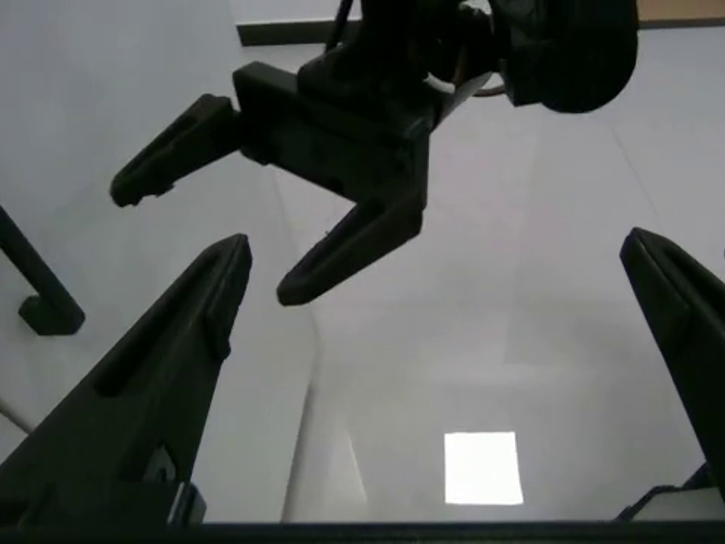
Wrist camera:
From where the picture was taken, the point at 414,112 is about 0.214 m away.
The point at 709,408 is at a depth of 0.087 m.
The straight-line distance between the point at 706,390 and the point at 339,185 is 0.178 m.
